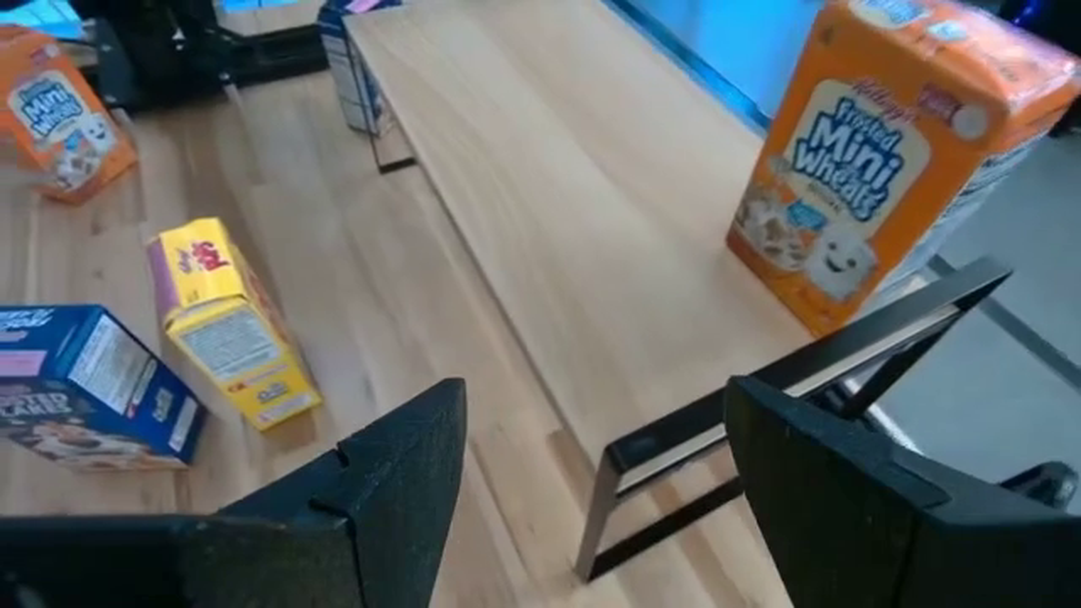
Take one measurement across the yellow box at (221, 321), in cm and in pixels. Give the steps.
Actual size ≈ 13.6 cm
Edges: (167, 232), (281, 419)
Size in pixels = √((281 - 167)² + (419 - 232)²) = 219 px
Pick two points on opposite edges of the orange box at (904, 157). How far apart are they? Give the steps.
Actual size ≈ 8.0 cm
Edges: (800, 60), (965, 215)
Size in pixels = √((965 - 800)² + (215 - 60)²) = 226 px
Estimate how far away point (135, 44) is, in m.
0.536
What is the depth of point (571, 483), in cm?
35.2
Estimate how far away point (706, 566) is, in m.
0.324
